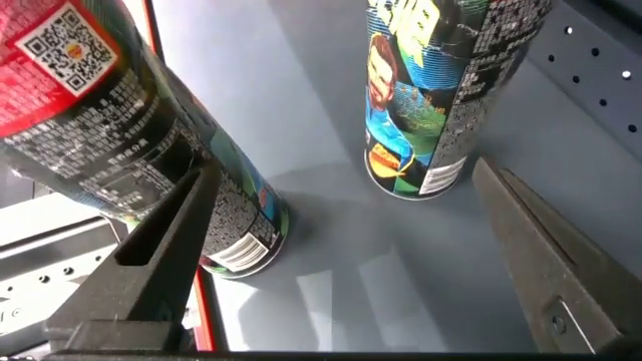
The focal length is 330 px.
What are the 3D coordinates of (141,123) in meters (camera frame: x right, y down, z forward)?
(-0.059, -0.018, 0.107)

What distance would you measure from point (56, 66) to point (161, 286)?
6.2cm

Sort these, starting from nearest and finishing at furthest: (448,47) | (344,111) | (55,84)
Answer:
(55,84) < (448,47) < (344,111)

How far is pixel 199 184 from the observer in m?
0.107

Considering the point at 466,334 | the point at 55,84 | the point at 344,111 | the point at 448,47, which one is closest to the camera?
the point at 55,84

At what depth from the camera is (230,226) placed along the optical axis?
0.174 meters

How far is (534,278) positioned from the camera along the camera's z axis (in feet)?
0.286

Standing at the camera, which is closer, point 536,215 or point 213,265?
point 536,215

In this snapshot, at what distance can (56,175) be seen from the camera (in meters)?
0.104

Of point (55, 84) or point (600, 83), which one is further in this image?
point (600, 83)

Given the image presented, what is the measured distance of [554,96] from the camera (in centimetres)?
25.4

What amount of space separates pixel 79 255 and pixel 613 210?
0.513 meters

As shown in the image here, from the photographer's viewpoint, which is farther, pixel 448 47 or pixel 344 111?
pixel 344 111

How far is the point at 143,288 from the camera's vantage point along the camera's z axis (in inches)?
2.93

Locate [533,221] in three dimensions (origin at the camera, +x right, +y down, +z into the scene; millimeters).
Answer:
(58, 12, 89)

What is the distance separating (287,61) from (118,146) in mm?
240

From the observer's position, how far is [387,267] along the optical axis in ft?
0.710

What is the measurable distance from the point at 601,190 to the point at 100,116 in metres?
0.280

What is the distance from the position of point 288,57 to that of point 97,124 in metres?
0.250

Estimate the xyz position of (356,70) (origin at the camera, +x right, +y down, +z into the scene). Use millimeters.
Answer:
(32, -99, 300)

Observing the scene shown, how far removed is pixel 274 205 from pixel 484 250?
0.138 meters

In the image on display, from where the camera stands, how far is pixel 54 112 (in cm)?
8.8

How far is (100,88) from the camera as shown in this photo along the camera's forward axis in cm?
9.2
